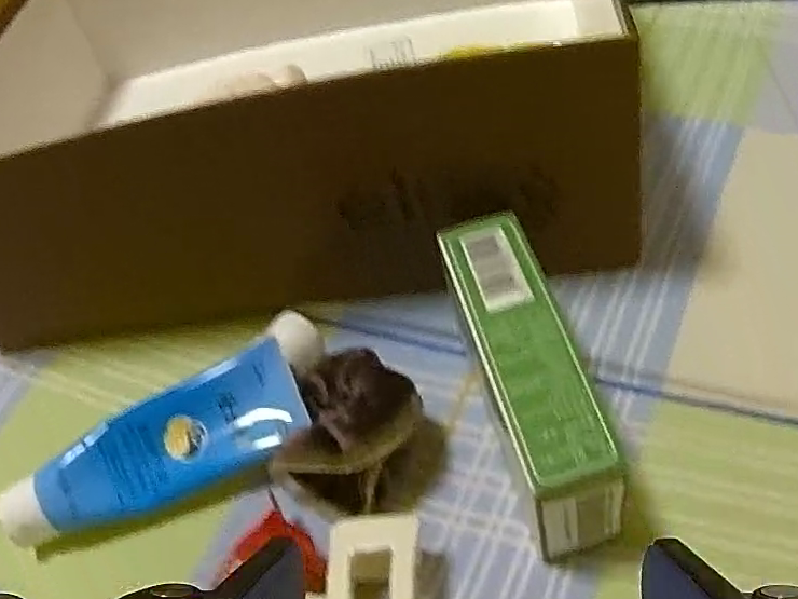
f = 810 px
Of the brown box located at <77, 190> and the green carton located at <562, 439>, the one nearer the lens is the green carton.
The green carton located at <562, 439> is approximately 31 mm in width.
Along its longest axis, the green carton located at <562, 439> measures 125 mm.
